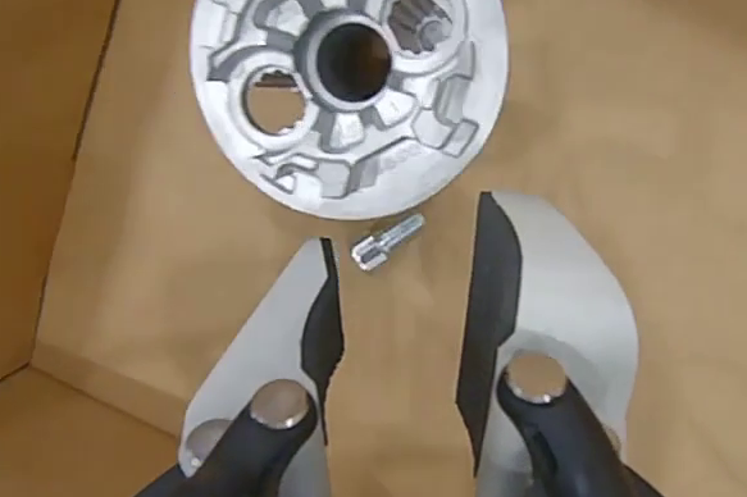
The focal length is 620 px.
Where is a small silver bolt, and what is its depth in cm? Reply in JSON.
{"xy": [385, 245], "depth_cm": 17.0}
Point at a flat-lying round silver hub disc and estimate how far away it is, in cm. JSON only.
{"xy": [350, 49], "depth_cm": 10.9}
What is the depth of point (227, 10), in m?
0.109
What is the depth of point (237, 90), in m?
0.114
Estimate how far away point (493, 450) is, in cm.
8.6
